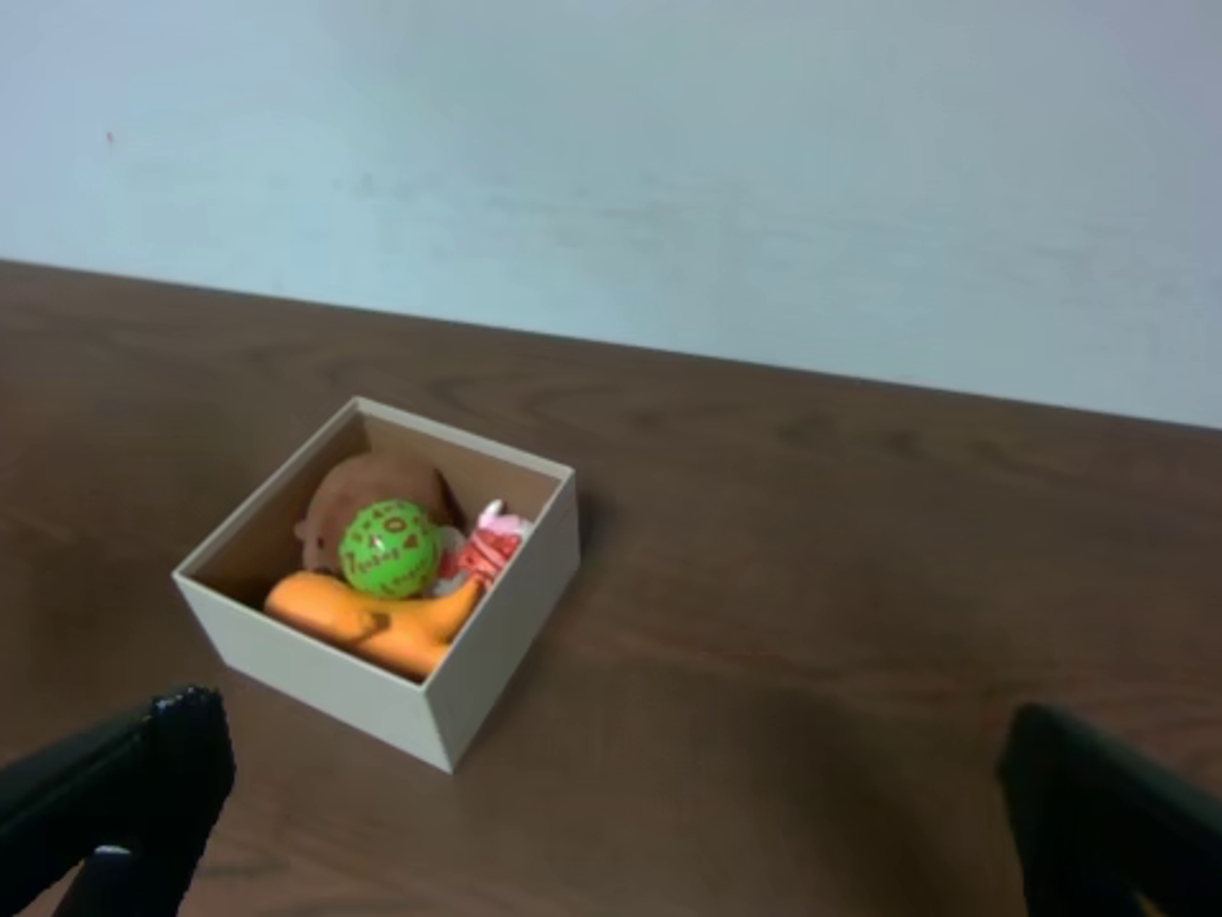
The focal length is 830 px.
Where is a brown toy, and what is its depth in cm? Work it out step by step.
Pixel: (380, 475)
Edge pixels: (295, 536), (438, 474)
Size in the image = √((438 − 295)² + (536 − 474)²) = 156 px
Actual size ≈ 10.7 cm
Depth = focal length × actual size / size in the image = 830 × 10.7 / 156 = 56.9 cm
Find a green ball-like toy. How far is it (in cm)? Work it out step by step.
Pixel: (393, 538)
Edge pixels: (339, 548), (439, 548)
Size in the image = 439 − 339 = 100 px
Actual size ≈ 6.2 cm
Depth = focal length × actual size / size in the image = 830 × 6.2 / 100 = 51.5 cm
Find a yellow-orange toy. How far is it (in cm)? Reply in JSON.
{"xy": [398, 632], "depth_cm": 51.1}
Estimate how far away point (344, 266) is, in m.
0.835
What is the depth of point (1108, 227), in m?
0.631
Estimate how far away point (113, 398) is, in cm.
78.0
